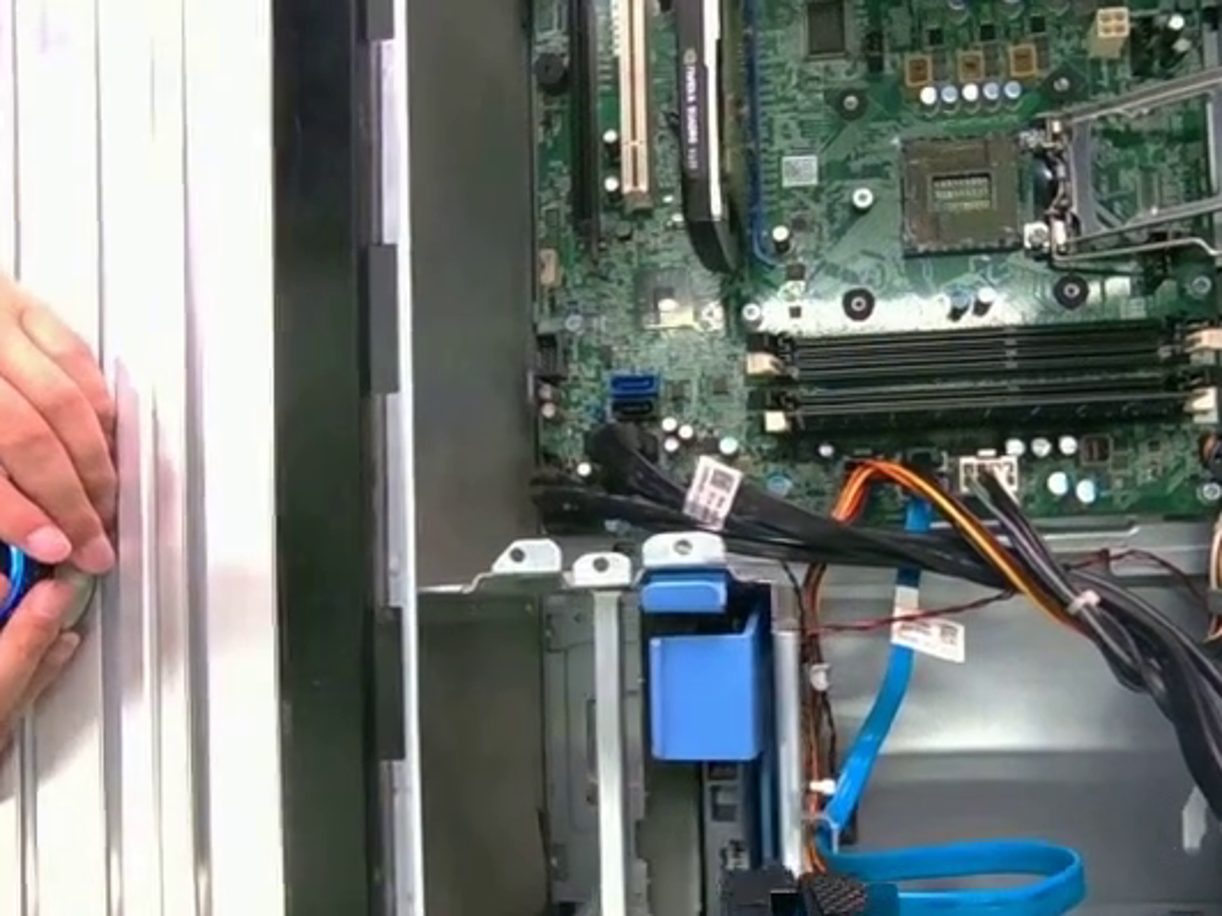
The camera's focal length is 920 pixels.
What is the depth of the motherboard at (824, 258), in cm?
33.1
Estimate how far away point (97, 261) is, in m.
0.390
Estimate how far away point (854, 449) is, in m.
0.305
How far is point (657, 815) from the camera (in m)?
0.197
